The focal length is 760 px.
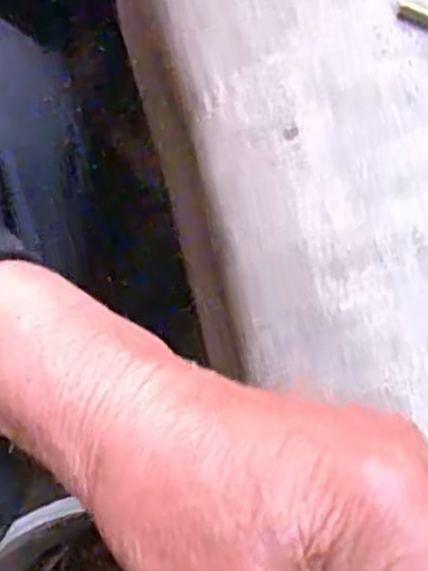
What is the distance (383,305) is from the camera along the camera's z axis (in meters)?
0.268

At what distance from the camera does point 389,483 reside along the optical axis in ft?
0.591

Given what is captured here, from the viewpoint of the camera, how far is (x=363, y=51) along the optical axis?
293 millimetres

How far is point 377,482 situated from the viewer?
180 mm

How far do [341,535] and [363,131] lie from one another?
0.519 feet

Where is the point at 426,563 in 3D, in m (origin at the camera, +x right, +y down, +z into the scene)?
(0.049, 0.063, 0.179)

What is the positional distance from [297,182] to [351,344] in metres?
0.063

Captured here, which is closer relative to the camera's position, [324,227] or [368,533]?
[368,533]

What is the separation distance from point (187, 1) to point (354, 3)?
0.070 metres

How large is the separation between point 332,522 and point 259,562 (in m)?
0.019

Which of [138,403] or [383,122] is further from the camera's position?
[383,122]

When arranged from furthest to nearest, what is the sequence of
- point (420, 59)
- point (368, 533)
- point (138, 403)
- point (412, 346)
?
point (420, 59) → point (412, 346) → point (138, 403) → point (368, 533)

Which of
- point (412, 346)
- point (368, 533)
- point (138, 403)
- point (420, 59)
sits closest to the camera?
point (368, 533)

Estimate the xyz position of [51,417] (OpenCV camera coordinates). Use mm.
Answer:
(-44, 35, 212)

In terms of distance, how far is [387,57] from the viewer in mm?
295

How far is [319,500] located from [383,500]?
1.5 cm

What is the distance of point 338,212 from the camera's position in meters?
0.278

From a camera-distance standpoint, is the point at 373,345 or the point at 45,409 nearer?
the point at 45,409

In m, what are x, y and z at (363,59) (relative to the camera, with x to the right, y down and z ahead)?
(0.059, -0.089, 0.293)

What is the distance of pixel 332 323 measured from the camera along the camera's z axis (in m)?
0.271

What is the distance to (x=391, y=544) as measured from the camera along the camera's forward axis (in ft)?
0.585

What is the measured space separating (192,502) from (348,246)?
12.1 centimetres

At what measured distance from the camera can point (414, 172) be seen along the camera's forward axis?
0.922 ft
